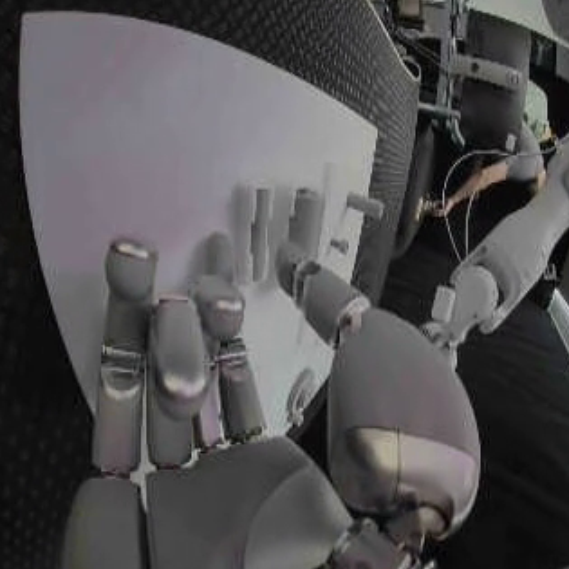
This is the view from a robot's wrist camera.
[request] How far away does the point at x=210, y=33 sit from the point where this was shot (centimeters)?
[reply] 9.9cm
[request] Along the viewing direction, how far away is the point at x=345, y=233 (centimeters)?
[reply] 32.0cm
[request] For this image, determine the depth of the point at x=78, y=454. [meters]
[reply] 0.095m
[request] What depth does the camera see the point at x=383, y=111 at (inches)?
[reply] 13.3in
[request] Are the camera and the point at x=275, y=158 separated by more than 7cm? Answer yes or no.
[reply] Yes
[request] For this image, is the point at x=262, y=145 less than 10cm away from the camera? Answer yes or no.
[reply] No
